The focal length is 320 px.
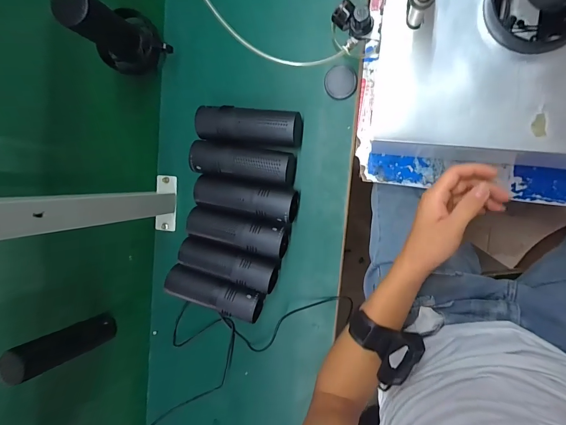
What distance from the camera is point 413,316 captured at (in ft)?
1.47

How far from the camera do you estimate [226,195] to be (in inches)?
20.13

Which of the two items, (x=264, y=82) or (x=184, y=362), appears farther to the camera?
(x=184, y=362)

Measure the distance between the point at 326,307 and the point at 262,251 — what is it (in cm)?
15.1

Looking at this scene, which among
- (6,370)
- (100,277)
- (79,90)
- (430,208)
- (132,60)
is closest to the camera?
(430,208)

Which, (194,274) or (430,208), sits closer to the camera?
(430,208)

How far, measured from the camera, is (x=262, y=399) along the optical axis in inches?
23.59

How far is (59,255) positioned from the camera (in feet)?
3.52

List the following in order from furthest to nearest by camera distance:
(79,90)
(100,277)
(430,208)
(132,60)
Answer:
(100,277) > (79,90) > (132,60) > (430,208)

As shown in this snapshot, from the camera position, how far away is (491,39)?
312 millimetres

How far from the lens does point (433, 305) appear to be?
1.455 feet

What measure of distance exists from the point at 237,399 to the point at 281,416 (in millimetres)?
91

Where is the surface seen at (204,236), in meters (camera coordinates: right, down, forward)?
(-0.126, 0.039, 0.531)

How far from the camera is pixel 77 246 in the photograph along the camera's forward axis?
1119mm

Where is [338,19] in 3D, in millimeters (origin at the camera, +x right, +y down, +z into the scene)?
(72, -247, 397)

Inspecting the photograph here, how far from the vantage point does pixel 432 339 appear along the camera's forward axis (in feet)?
1.34

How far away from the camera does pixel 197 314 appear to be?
618 millimetres

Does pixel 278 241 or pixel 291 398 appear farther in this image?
pixel 291 398

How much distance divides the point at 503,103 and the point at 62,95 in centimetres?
73.1

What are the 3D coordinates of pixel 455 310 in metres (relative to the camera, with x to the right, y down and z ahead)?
(0.245, 0.139, 0.430)

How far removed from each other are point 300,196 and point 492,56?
1.048 feet

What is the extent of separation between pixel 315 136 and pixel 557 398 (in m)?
0.44

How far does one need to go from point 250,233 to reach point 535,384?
39.9cm
